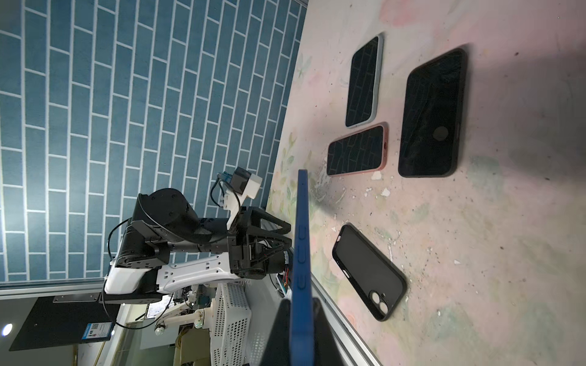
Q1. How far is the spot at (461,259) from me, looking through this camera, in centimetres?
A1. 23.7

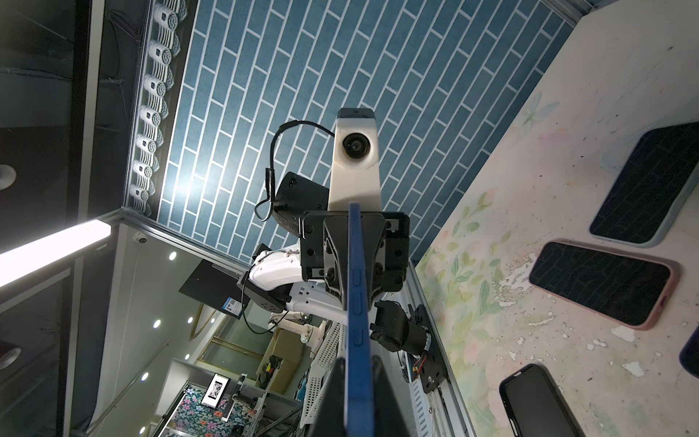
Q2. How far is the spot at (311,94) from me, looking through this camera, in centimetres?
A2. 66.6

